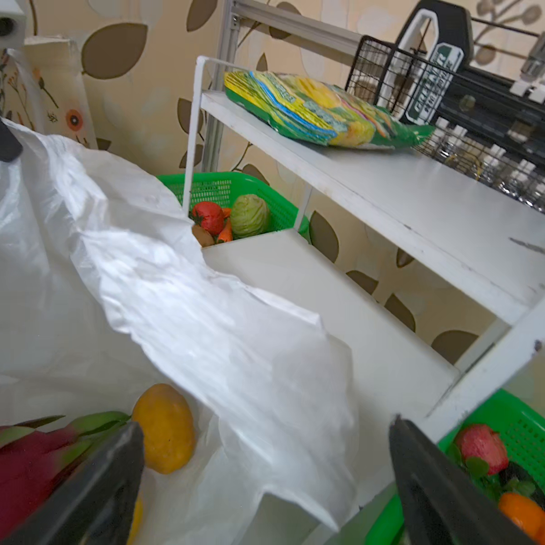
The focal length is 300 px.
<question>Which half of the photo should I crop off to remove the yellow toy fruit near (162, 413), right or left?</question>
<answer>left</answer>
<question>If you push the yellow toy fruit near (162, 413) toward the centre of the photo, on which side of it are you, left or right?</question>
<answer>left</answer>
